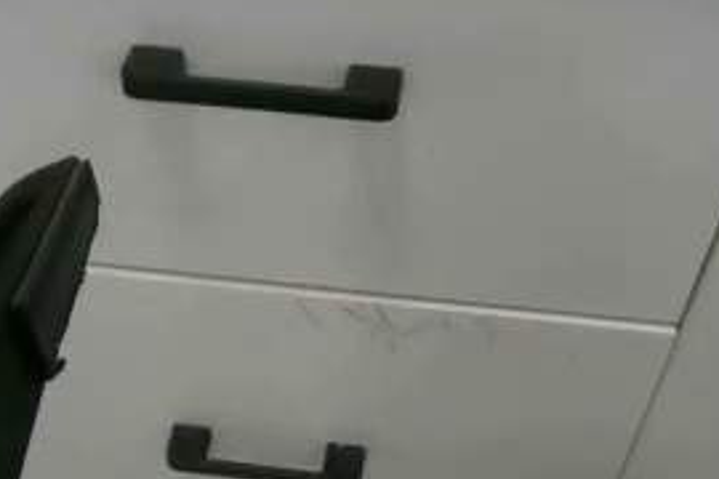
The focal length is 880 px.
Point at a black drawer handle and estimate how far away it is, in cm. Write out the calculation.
Pixel: (153, 67)
Edge pixels: (123, 71), (398, 96)
Apparent size = sqrt((398 - 123)^2 + (96 - 71)^2) = 276 px
Actual size ≈ 9.5 cm
Depth = focal length * actual size / apparent size = 880 * 9.5 / 276 = 30.3 cm
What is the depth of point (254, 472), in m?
0.43
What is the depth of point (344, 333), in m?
0.39
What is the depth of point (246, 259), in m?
0.37
